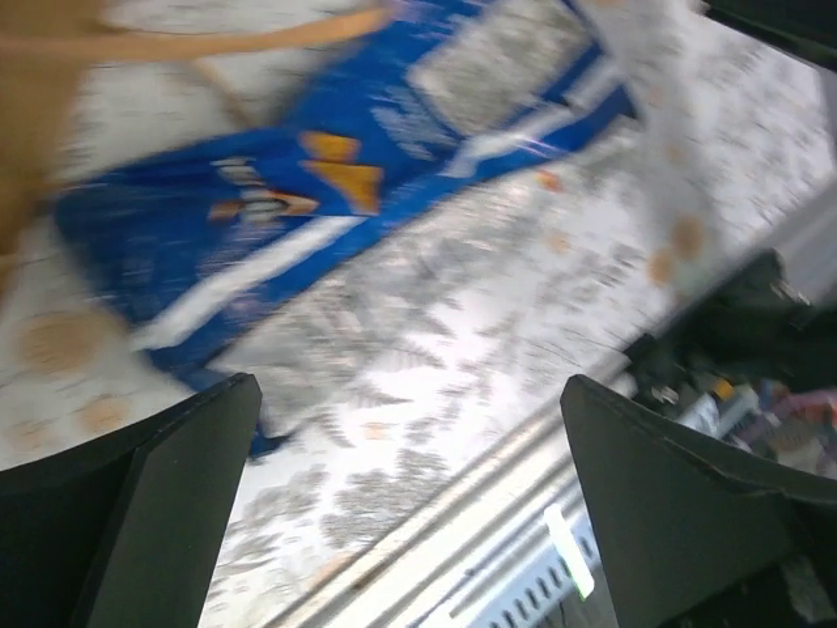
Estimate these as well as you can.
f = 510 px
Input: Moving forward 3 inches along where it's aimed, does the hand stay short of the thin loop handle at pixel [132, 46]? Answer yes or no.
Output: Yes
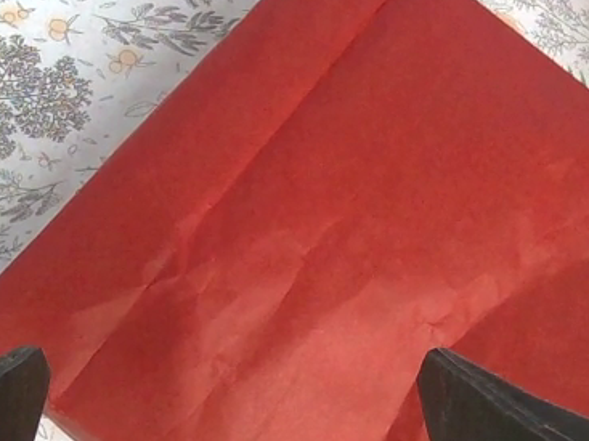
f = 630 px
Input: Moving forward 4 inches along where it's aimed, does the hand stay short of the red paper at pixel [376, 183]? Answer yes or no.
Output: Yes
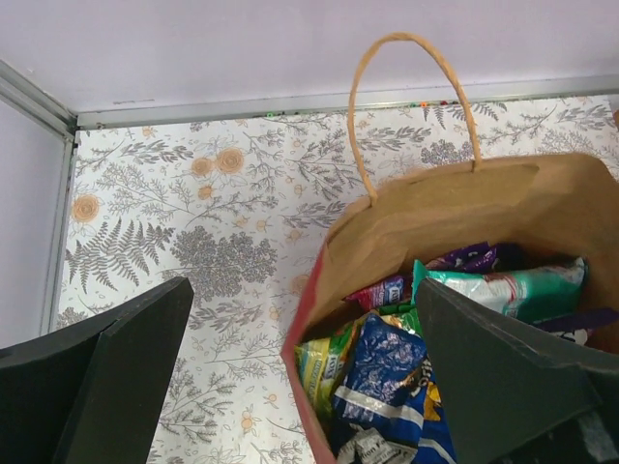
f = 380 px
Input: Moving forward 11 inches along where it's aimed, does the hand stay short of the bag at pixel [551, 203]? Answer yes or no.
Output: No
